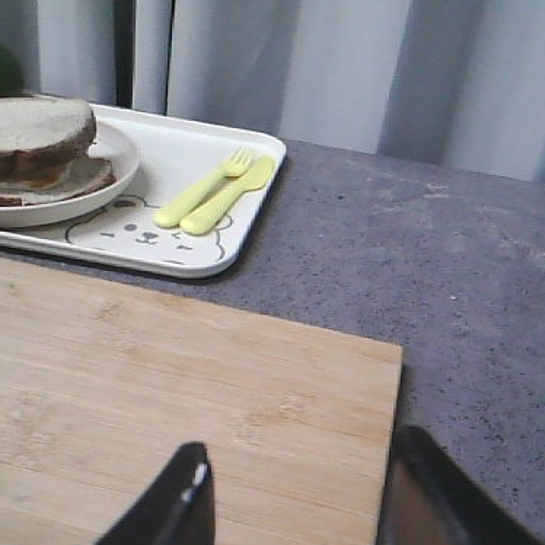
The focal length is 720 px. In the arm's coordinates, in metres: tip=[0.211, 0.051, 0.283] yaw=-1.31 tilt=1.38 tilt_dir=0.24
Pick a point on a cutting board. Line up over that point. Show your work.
Cutting board: at (9, 407)
Going straight down, the gripper lands: below the picture
Gap right in the picture ≈ -0.130 m
Gap up in the picture ≈ 0.186 m
Picture right, in the arm's axes = (cos(yaw), sin(yaw)) = (cos(-1.31), sin(-1.31)) = (0.258, -0.966)
Picture up, in the arm's axes = (-sin(yaw), cos(yaw)) = (0.966, 0.258)
Move = gap right × picture right + gap up × picture up = -0.130 × (0.258, -0.966) + 0.186 × (0.966, 0.258) = (0.146, 0.174) m
Target = tip + move = (0.211, 0.051) + (0.146, 0.174) = (0.357, 0.225) m
Length of the move = √(0.146² + 0.174²) = 0.227 m
Already lined up (within 0.02 m)? 0.227 ≥ 0.02, so no
